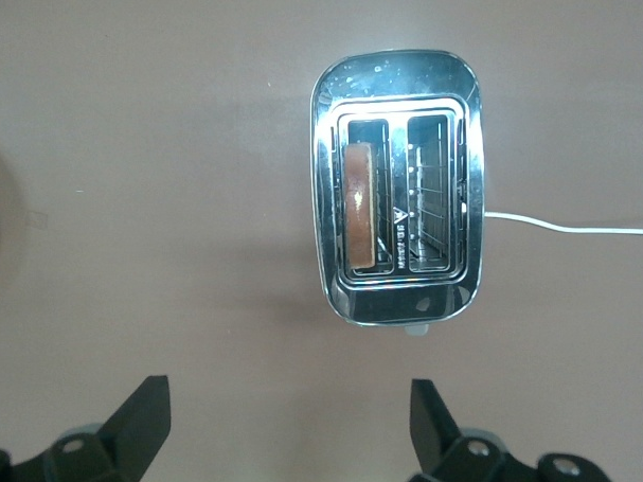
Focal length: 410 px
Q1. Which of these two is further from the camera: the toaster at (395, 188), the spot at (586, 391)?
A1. The spot at (586, 391) is the farther one.

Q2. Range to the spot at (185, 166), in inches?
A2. Its depth is about 22 in.

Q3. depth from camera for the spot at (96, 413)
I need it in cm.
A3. Roughly 61 cm from the viewpoint.

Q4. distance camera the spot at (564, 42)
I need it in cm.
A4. 52 cm from the camera.

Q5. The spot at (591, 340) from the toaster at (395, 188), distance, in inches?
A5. Around 17 in.

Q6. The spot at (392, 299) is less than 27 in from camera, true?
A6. Yes.

